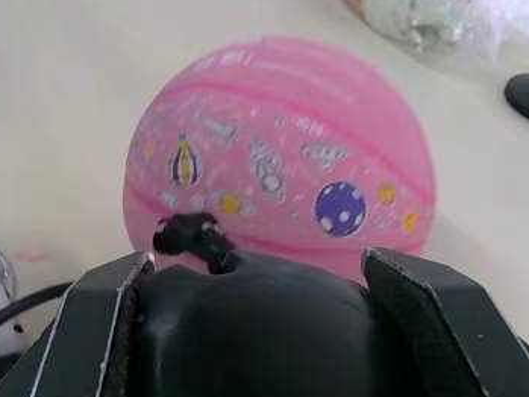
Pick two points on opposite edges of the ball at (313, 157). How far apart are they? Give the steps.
Real size ≈ 16.0 cm
Edges: (136, 132), (434, 175)
Size in the image = sqrt((434 - 136)^2 + (175 - 132)^2) = 301 px
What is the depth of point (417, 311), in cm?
7.4
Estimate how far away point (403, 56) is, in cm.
66.6
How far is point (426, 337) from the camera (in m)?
0.071
